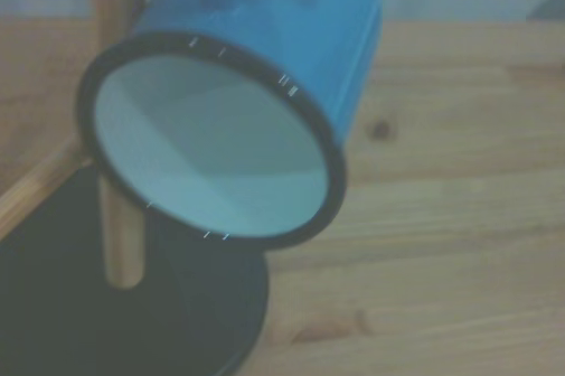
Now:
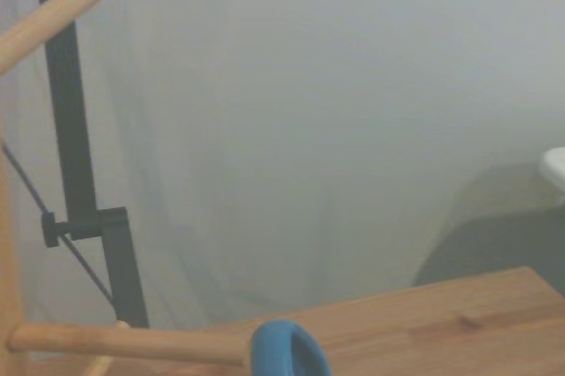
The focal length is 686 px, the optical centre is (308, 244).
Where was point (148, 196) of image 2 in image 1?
out of view
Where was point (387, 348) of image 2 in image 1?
[480, 81]
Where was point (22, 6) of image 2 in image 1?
out of view
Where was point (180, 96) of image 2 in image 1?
out of view
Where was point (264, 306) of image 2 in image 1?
hidden
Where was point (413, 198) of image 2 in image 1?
out of view
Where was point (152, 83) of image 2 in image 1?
out of view
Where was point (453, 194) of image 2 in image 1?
out of view
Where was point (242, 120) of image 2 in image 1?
out of view
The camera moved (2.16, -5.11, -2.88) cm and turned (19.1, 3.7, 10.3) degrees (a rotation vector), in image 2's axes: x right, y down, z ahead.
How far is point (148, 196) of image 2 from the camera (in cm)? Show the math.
In image 1: out of view, so can't triangulate
Depth ≈ 80.1 cm
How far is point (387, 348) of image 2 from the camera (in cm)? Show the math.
In image 1: (480, 81)
Lens distortion: small
Without the rotation = (480, 81) rotated by (-19.1, -3.7, -10.3) degrees = (419, 289)
Parallax in y = 289 - 348 = -59 px
Pixels from centre = 289 - 244 = 45 px
Depth = (focal length × move down - pixels from centre × move ahead) / parallax = (686 × (-5.11) - 45 × (-2.88)) / (-59) = (-3505.46 - (-129.6)) / (-59) = -3375.86 / (-59) = 57.2 cm
